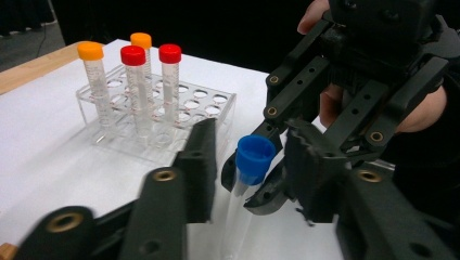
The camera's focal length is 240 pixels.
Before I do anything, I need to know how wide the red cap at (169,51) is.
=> 1.9 cm
